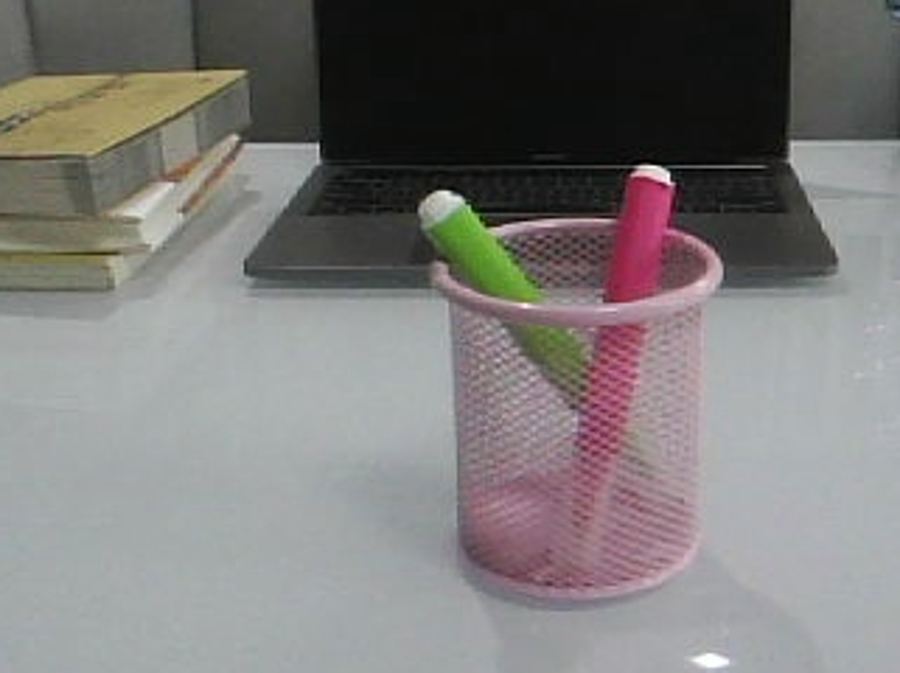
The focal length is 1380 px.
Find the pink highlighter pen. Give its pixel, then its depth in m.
(640, 248), 0.444 m
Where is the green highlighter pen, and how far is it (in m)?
(441, 217), 0.420 m
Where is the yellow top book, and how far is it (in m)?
(43, 152), 0.693 m
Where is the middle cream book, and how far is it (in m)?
(133, 225), 0.697 m
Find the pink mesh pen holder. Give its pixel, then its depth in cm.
(578, 430), 40.7 cm
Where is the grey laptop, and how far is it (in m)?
(511, 23), 0.866 m
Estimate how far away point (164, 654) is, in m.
0.41
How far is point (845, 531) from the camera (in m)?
0.47
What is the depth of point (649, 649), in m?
0.41
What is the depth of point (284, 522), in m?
0.48
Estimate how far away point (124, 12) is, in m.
1.22
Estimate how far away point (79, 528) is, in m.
0.48
